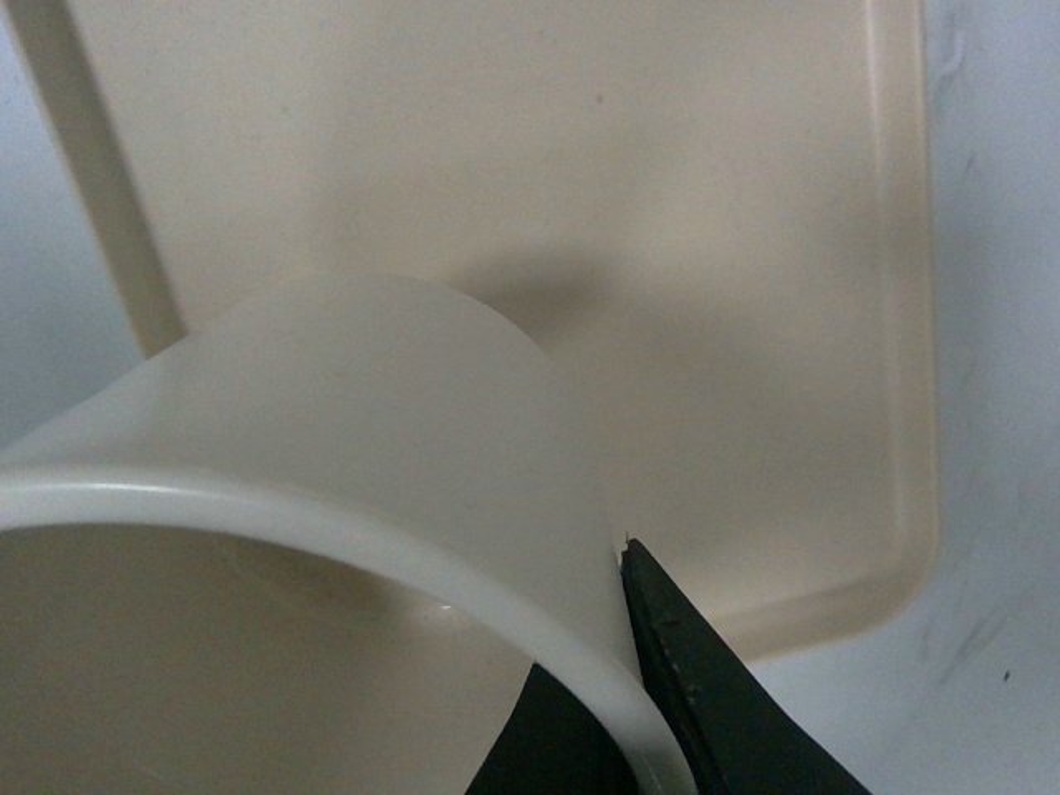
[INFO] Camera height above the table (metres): 0.198
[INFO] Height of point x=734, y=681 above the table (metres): 0.141
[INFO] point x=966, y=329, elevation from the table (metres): 0.000
